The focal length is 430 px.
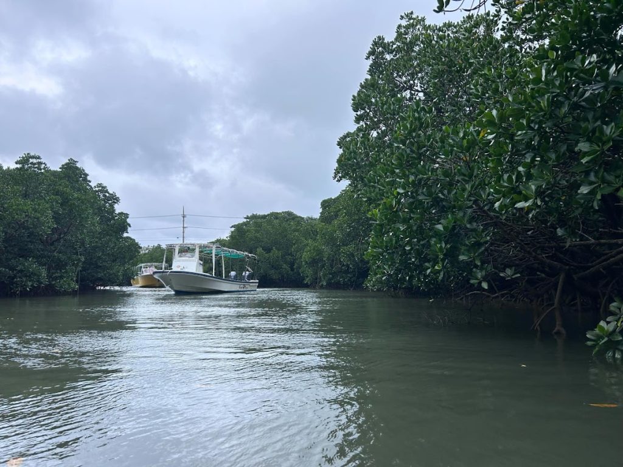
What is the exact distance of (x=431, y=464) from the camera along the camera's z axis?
239cm

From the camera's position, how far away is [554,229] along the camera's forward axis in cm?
655

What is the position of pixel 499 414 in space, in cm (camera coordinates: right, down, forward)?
(139, 134, 320)

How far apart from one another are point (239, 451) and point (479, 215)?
4.94m

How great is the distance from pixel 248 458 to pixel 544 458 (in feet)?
5.50

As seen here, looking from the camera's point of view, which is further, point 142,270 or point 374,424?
point 142,270

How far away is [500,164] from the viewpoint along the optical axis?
16.3ft

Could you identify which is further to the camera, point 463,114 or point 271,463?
point 463,114

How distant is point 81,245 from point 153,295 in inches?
206

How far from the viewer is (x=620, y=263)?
21.7ft

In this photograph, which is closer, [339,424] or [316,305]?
[339,424]

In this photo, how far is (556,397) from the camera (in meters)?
3.59

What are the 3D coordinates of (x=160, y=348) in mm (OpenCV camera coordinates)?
(-2219, 1692, 6355)

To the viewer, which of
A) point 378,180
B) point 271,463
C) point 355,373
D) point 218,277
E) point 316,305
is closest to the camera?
point 271,463

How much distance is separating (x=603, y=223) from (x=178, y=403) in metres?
6.31

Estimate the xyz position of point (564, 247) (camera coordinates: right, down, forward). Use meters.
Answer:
(3.63, 0.21, 6.21)

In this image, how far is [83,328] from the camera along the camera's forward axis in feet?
29.1

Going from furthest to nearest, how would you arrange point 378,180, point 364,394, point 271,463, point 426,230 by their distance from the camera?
point 378,180 > point 426,230 > point 364,394 > point 271,463

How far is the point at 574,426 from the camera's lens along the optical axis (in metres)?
2.91

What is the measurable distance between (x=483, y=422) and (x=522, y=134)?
2.92 meters

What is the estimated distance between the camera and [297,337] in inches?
296

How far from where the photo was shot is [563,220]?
6.49 metres

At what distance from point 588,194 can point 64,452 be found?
4812 millimetres
